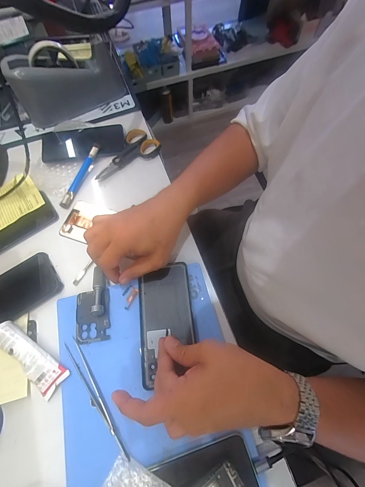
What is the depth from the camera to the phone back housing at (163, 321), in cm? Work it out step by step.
Edges: (150, 272), (153, 388)
Physical size across the line of sight ≈ 16.5 cm
Size in the image = √((153 − 150)² + (388 − 272)²) = 116 px
Focal length ≈ 230 px
Depth = focal length × physical size / size in the image = 230 × 16.5 / 116 = 32.7 cm
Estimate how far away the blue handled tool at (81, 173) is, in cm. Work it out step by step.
Edges: (99, 145), (63, 208)
Physical size across the line of sight ≈ 13.4 cm
Size in the image = √((99 − 63)² + (208 − 145)²) = 73 px
Depth = focal length × physical size / size in the image = 230 × 13.4 / 73 = 42.2 cm
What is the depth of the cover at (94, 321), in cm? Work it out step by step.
Edges: (92, 291), (93, 342)
Physical size across the line of sight ≈ 7.3 cm
Size in the image = √((93 − 92)² + (342 − 291)²) = 51 px
Depth = focal length × physical size / size in the image = 230 × 7.3 / 51 = 32.9 cm
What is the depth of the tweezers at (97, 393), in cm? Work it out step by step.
Edges: (65, 343), (129, 461)
Physical size across the line of sight ≈ 16.8 cm
Size in the image = √((129 − 65)² + (461 − 343)²) = 134 px
Depth = focal length × physical size / size in the image = 230 × 16.8 / 134 = 28.8 cm
